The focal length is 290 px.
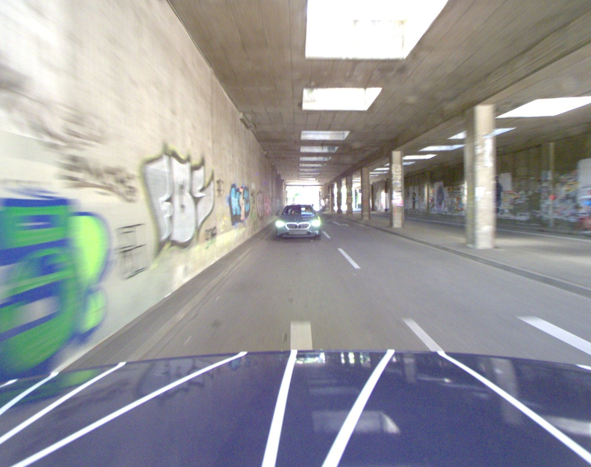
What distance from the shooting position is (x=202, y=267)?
645 centimetres

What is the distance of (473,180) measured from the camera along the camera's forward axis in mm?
8017

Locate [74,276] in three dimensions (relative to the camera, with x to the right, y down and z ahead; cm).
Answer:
(-211, 40, 276)

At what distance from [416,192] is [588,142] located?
19421 millimetres

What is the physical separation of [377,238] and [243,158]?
6844 mm

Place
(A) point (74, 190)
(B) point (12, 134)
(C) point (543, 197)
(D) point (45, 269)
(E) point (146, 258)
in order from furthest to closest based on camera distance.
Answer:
(C) point (543, 197) > (E) point (146, 258) > (A) point (74, 190) > (D) point (45, 269) > (B) point (12, 134)

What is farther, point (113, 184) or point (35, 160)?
point (113, 184)

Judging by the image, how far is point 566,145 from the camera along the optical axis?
13.9m

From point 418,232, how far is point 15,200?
567 inches

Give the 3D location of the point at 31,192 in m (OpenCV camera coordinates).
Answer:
(-2.13, -0.33, 2.27)

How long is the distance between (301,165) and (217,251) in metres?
20.0

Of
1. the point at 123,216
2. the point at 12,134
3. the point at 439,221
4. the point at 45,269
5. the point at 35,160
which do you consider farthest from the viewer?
the point at 439,221

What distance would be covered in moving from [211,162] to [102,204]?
4129 millimetres

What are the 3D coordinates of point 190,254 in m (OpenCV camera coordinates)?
(-2.08, 0.40, 5.67)

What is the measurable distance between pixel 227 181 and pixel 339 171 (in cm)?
2216

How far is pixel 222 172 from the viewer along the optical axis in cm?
811

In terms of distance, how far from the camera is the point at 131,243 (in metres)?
3.66

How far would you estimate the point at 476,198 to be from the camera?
314 inches

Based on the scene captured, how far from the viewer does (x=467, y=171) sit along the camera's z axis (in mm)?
8198

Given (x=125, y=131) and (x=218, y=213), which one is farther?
(x=218, y=213)

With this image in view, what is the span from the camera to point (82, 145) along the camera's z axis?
9.11ft

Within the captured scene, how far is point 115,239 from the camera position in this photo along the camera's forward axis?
3363 mm

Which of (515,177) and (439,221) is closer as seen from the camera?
(515,177)
